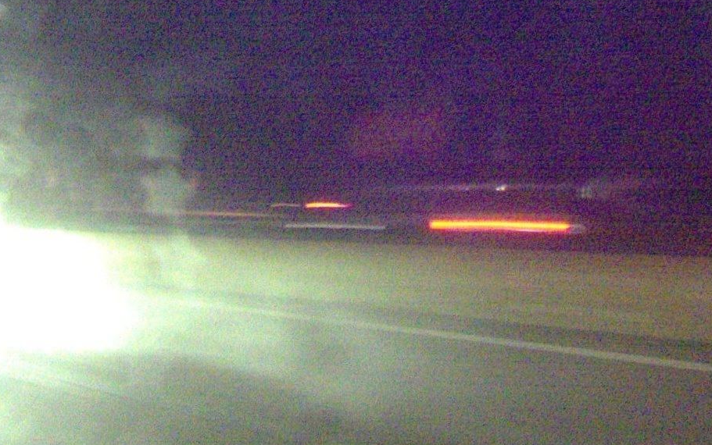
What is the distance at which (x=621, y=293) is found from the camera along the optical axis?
8.77 metres

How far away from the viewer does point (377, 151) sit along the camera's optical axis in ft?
38.7

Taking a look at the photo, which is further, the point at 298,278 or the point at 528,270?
the point at 298,278

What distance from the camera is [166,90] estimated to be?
7.24ft

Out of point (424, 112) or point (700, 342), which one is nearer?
point (700, 342)

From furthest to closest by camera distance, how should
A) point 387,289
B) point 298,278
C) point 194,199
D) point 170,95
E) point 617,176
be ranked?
point 194,199 → point 617,176 → point 298,278 → point 387,289 → point 170,95

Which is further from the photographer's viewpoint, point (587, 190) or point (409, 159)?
point (587, 190)

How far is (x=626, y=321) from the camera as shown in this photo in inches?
336

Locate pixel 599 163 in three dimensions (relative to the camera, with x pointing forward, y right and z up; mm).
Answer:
(17077, 4831, 1197)

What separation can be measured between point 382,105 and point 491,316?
389cm

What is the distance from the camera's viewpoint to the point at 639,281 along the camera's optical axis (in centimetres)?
865

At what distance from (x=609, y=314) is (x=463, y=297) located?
1569 mm

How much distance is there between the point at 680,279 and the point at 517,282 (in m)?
1.61

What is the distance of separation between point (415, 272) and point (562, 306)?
5.80 ft

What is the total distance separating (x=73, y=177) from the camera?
59.3 meters

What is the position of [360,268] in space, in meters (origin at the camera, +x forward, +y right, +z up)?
(10.38, 0.03, -0.57)

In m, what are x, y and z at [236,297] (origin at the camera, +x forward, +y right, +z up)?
(11.26, -1.74, -1.06)

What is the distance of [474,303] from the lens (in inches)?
373

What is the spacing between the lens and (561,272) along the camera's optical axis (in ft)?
29.6

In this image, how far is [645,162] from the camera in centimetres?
2796

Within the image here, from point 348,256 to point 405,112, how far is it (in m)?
2.46

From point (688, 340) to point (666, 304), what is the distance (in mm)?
402

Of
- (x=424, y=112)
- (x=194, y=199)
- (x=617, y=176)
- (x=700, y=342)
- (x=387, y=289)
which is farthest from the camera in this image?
(x=194, y=199)
